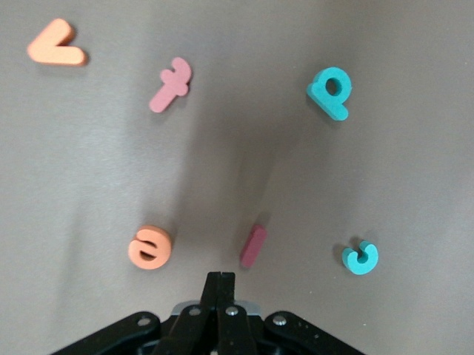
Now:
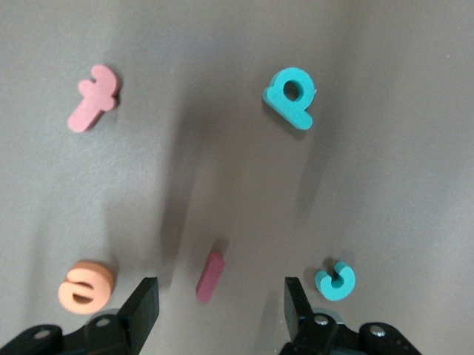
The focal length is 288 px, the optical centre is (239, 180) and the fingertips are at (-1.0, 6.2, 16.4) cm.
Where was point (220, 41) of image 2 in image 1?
[274, 42]
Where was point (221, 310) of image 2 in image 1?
[261, 276]
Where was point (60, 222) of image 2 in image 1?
[132, 188]
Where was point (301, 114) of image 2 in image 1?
[338, 107]
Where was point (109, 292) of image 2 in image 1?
[170, 252]
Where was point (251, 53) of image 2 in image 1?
[299, 54]
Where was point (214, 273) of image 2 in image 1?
[257, 244]
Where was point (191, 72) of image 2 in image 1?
[249, 68]
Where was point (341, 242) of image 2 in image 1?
[366, 223]
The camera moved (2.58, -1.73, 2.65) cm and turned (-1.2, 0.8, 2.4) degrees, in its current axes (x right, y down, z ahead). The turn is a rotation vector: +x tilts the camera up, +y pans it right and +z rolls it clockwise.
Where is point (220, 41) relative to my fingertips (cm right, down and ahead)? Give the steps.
Same point in image 1: (274, 42)
Lens distortion: small
With the camera's turn undone = (274, 42) rotated by (1.2, -0.8, -2.4) degrees = (264, 33)
Parallax in x = 264 - 220 = 44 px
Pixels from centre = 264 - 239 = 25 px
Depth = (focal length * move right - pixels from centre * move ahead) / parallax = (288 * 2.58 - 25 * 2.65) / 44 = (743.04 - 66.25) / 44 = 676.79 / 44 = 15.4 cm
Right of the camera = (x - centre x) * depth / focal length = (220 - 239) * 15.4 / 288 = -1.0 cm
Down from the camera = (y - centre y) * depth / focal length = (41 - 180) * 15.4 / 288 = -7.4 cm
From the fingertips = (right, down, depth) - fingertips = (-1.0, -7.4, 15.4) - (-1.0, 6.2, 16.4) = (0.0, -13.6, -1.0) cm
Between the fingers? no
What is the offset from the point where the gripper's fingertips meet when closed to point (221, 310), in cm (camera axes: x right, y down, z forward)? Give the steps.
Same point in image 1: (261, 276)
Lens distortion: small
With the camera's turn undone = (261, 276) rotated by (1.2, -0.8, -2.4) degrees = (261, 268)
Parallax in y = 268 - 310 = -42 px
Pixels from centre = 268 - 180 = 88 px
Depth = (focal length * move down - pixels from centre * move ahead) / parallax = (288 * (-1.73) - 88 * 2.65) / (-42) = (-498.24 - 233.2) / (-42) = -731.44 / (-42) = 17.4 cm
Right of the camera = (x - centre x) * depth / focal length = (221 - 239) * 17.4 / 288 = -1.1 cm
Down from the camera = (y - centre y) * depth / focal length = (310 - 180) * 17.4 / 288 = 7.9 cm
From the fingertips = (right, down, depth) - fingertips = (-1.1, 7.9, 17.4) - (-1.0, 6.2, 16.4) = (-0.1, 1.7, 1.0) cm
Between the fingers? maybe
